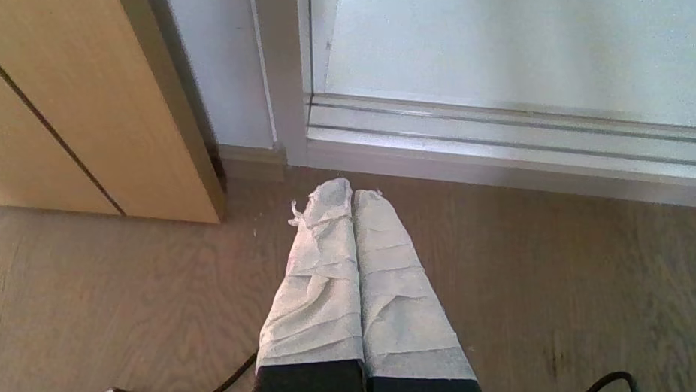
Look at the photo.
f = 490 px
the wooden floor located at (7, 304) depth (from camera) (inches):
26
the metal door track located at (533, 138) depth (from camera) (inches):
31
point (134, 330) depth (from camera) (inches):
26
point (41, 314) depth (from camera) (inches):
26
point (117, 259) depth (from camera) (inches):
28
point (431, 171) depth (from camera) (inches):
32
